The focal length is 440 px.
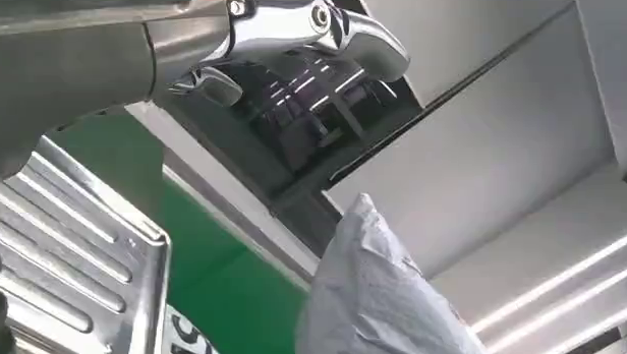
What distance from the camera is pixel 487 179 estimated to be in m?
3.144

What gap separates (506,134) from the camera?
3.019 meters

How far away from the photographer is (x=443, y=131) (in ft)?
9.722

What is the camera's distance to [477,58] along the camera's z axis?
278.3 centimetres

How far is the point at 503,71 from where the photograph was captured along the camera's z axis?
9.317 feet

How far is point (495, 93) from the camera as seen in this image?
2894 millimetres

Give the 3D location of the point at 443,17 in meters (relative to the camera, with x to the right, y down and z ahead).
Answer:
(0.774, -0.954, 2.650)

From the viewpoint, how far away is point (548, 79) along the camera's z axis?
2.891m

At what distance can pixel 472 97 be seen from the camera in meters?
2.887
